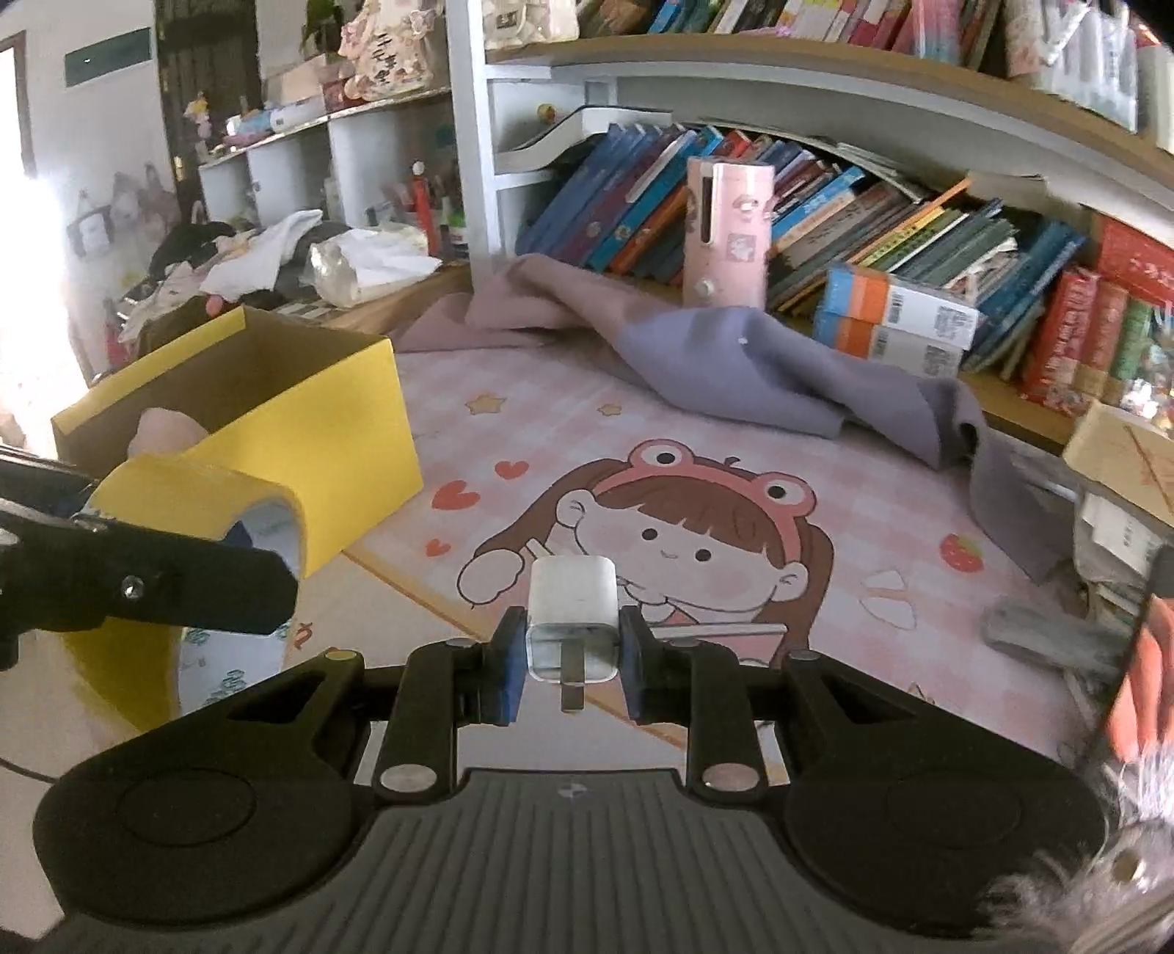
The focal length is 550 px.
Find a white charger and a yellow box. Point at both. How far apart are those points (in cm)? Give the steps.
White charger: pixel (572, 614), depth ~ 12.1 cm
Yellow box: pixel (303, 415), depth ~ 28.4 cm
Gap across the image ~ 16.6 cm
Depth gap = 28.4 - 12.1 = 16.3 cm
Straight-line distance = sqrt(gap across the image**2 + depth gap**2) = sqrt(16.6**2 + 16.3**2) = 23.3 cm
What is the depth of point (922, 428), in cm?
37.0
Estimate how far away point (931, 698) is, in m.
0.232
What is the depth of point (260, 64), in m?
1.083
